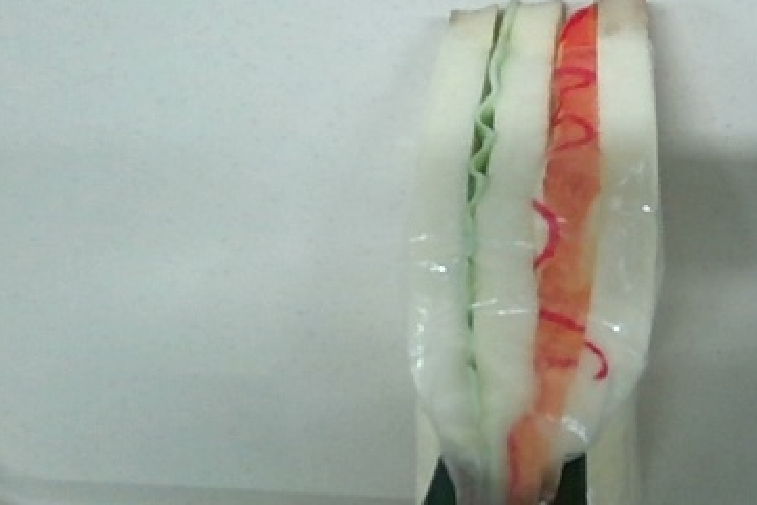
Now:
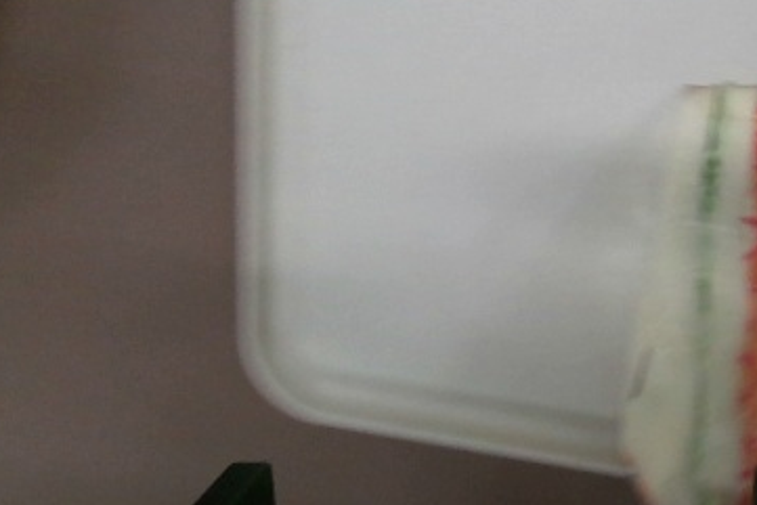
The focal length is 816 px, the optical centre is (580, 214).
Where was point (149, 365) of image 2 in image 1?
out of view
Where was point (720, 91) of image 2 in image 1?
[500, 14]
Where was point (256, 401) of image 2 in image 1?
out of view
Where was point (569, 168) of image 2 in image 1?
[308, 156]
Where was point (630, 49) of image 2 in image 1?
out of view
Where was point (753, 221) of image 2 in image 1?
[553, 204]
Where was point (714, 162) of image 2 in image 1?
[490, 118]
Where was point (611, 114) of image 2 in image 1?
[353, 68]
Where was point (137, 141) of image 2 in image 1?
out of view
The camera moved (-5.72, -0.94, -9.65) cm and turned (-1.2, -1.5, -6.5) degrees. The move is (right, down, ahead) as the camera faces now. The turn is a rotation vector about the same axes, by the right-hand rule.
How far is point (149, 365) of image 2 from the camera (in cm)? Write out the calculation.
Same point in image 1: out of view, so can't triangulate
Depth by eye ≈ 35.6 cm
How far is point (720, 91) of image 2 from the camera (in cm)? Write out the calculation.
Same point in image 1: (500, 14)
Lens distortion: small
Corrected for the turn = (500, 14) rotated by (1.2, 1.5, 6.5) degrees = (545, -10)
Disparity in x = 545 - 720 = -175 px
Pixels from centre = 545 - 580 = -35 px
Depth = (focal length · move right - pixels from centre · move ahead) / disparity = (816 · (-5.72) - (-35) · (-9.65)) / (-175) = (-4667.52 - 337.75) / (-175) = -5005.27 / (-175) = 28.6 cm
